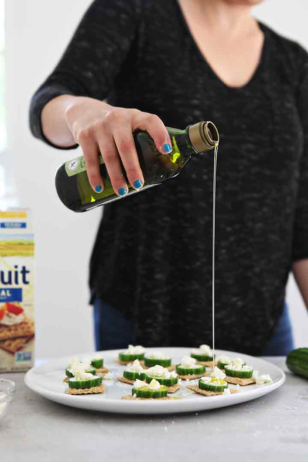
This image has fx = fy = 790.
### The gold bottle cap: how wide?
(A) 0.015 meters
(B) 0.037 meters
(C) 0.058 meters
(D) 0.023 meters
B

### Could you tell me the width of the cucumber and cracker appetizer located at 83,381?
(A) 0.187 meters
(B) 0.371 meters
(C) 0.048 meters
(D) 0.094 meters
C

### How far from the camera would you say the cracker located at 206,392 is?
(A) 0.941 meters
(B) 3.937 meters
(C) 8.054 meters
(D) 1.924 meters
A

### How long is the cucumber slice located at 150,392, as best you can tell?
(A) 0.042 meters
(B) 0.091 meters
A

